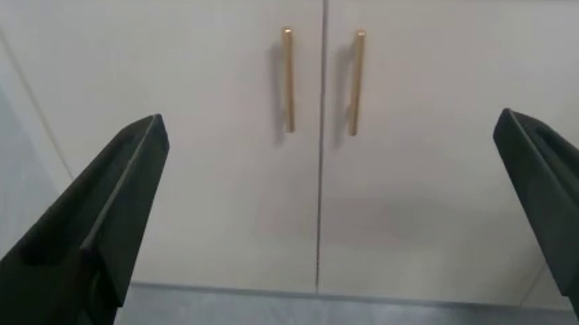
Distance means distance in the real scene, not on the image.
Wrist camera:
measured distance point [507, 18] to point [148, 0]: 386mm.
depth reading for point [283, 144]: 603mm.
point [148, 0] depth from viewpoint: 474mm.
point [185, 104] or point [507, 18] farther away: Point [185, 104].
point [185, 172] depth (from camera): 660mm.
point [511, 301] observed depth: 828mm.
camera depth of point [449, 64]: 494mm.
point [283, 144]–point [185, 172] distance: 163mm.
